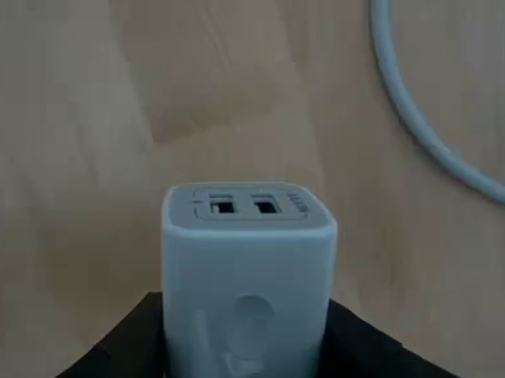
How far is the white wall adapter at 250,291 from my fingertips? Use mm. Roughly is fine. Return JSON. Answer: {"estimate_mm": 35}
